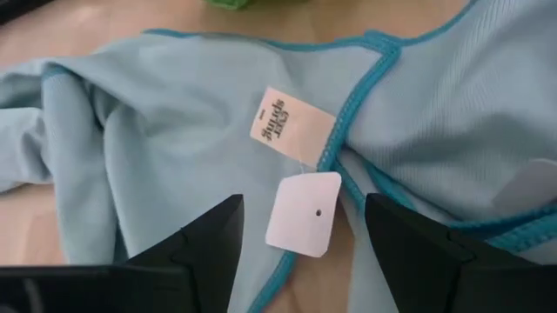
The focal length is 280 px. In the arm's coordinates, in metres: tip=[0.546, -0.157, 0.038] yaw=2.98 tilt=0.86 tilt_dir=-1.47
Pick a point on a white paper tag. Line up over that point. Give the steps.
White paper tag: pixel (302, 214)
Where the gripper would land: (312, 215)
Offset right in the picture ~ -0.005 m
Offset up in the picture ~ 0.002 m
Picture right, in the arm's axes = (cos(yaw), sin(yaw)) = (cos(2.98), sin(2.98)) = (-0.987, 0.161)
Picture up, in the arm's axes = (-sin(yaw), cos(yaw)) = (-0.161, -0.987)
Move = offset right * picture right + offset up * picture up = -0.005 * (-0.987, 0.161) + 0.002 * (-0.161, -0.987) = (0.005, -0.003) m
Goal = tip + move = (0.546, -0.157) + (0.005, -0.003) = (0.551, -0.160) m
Distance to move = sqrt(0.005**2 + (-0.003)**2) = 0.006 m
Lined up already (within 0.02 m)? 0.006 < 0.02, so yes
